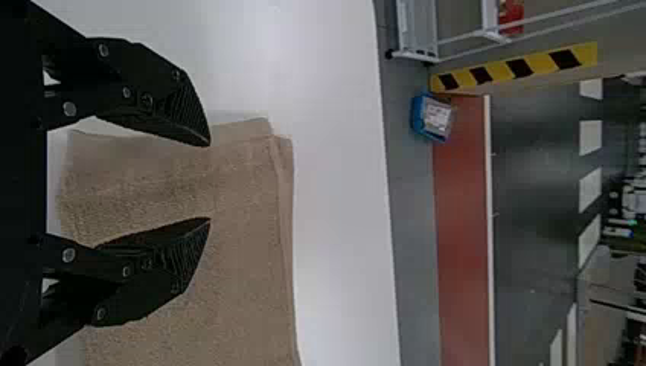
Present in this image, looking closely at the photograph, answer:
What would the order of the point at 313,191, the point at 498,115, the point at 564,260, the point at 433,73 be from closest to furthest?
1. the point at 313,191
2. the point at 433,73
3. the point at 498,115
4. the point at 564,260

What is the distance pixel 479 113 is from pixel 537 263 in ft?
7.452

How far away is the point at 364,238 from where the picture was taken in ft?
1.296

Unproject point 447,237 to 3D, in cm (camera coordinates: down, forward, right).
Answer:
(37.8, 224.0, 84.4)

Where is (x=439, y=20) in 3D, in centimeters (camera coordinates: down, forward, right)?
(-94.1, 191.5, 68.0)

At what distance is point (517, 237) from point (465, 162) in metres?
1.422

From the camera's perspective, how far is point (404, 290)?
1.889 metres

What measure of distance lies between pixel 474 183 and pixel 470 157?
0.706 feet

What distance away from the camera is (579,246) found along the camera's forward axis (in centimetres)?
545.3

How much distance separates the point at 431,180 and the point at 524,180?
1896mm

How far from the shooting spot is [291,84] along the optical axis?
32.3 centimetres

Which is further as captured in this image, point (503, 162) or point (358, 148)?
point (503, 162)

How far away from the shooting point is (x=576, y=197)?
5.169m

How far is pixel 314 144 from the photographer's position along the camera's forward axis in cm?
34.3

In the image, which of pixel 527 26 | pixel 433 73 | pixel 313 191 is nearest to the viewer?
pixel 313 191

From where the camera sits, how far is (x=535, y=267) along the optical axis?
3731mm

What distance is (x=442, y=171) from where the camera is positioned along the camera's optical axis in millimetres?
2164

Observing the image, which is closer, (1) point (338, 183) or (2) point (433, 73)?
(1) point (338, 183)

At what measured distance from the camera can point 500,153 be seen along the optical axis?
2.882m

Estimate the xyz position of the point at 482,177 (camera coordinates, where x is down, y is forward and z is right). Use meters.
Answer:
(-0.031, 2.623, 1.269)

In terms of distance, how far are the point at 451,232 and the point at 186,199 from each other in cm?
227.9

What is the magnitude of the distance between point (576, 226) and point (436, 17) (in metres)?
5.021

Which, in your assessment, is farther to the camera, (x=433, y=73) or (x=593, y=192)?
(x=593, y=192)
